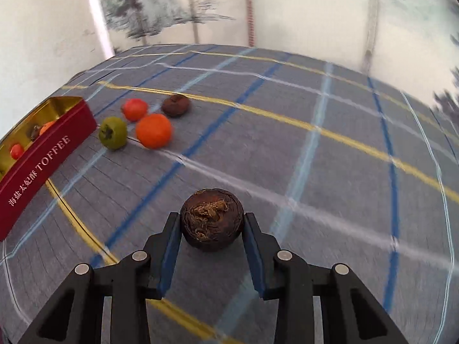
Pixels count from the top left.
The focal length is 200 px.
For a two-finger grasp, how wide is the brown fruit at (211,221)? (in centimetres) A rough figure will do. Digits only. 3
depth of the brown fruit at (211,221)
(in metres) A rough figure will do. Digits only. 0.10
